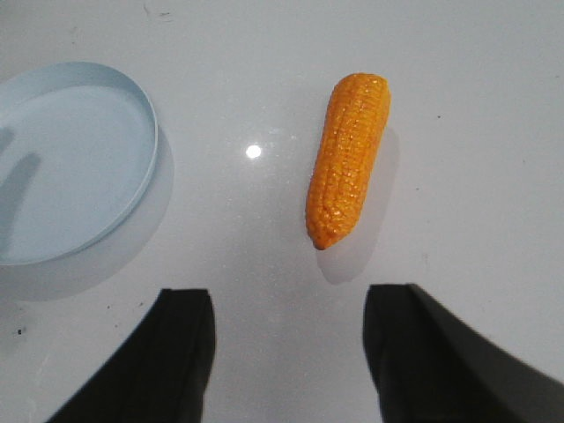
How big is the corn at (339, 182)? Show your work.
Actual span ≈ 13.0 cm
Edge pixels: (323, 249), (366, 74)
Apparent span = √((366 - 323)² + (249 - 74)²) = 180 px
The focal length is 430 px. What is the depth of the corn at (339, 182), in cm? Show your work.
Distance from the camera = focal length · actual span / apparent span = 430 · 13.0 / 180 = 31.1 cm
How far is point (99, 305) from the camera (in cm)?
31.1
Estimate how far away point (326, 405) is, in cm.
26.8
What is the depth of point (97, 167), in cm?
36.1
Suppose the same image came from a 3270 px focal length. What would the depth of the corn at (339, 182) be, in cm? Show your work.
Distance from the camera = focal length · actual span / apparent span = 3270 · 13.0 / 180 = 236.2 cm
